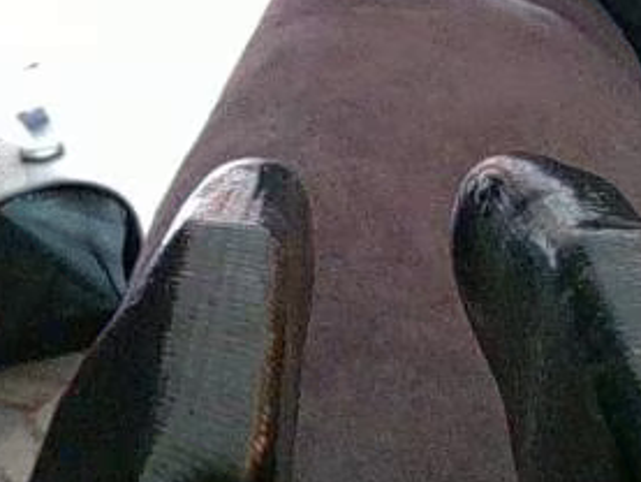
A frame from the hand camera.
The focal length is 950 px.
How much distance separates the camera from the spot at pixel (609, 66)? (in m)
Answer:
0.566 m
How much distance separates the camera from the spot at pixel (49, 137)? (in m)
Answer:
1.026 m
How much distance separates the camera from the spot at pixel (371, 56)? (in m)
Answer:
0.462 m
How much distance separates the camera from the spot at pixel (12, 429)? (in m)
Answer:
1.047 m
